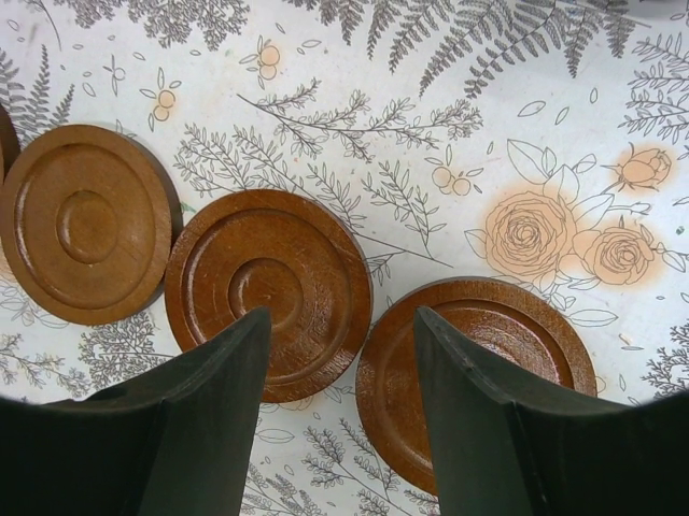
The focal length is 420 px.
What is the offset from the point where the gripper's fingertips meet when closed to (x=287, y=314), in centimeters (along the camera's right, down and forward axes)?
(-2.8, 0.7, 6.8)

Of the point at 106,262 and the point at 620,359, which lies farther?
the point at 106,262

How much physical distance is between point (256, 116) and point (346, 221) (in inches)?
2.79

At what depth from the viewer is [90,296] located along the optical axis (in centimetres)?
23.4

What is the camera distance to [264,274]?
218 mm

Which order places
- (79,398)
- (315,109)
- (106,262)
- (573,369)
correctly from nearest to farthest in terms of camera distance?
1. (573,369)
2. (315,109)
3. (106,262)
4. (79,398)

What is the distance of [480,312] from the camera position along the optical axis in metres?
0.20

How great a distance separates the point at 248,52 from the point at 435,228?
0.425ft

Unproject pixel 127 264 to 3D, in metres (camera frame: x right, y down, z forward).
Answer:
(-0.118, 0.001, 0.229)

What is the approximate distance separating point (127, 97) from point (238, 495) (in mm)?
212

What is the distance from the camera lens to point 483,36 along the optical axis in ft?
0.63

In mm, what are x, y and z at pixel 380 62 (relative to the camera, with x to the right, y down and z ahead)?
(17, -96, 201)

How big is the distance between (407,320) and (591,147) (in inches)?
4.48

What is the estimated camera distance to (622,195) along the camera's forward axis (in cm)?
18.7

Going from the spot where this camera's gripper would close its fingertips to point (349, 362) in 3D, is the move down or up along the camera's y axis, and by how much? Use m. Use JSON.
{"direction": "down", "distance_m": 0.030}

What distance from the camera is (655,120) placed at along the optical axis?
0.18m

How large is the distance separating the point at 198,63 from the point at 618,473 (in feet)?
0.79

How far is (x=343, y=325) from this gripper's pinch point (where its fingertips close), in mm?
62

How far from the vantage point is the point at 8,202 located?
23.5cm

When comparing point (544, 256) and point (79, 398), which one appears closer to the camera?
point (544, 256)

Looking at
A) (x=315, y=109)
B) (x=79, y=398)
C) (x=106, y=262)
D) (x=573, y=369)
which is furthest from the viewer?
(x=79, y=398)

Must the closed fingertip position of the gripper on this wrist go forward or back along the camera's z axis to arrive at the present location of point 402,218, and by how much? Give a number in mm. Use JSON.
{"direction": "forward", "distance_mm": 58}

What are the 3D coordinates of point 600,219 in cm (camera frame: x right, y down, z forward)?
(11.6, -1.9, 19.0)

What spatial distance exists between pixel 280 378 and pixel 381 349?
2.17 inches

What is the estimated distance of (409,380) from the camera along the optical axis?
0.21 m

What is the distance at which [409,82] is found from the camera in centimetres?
20.0
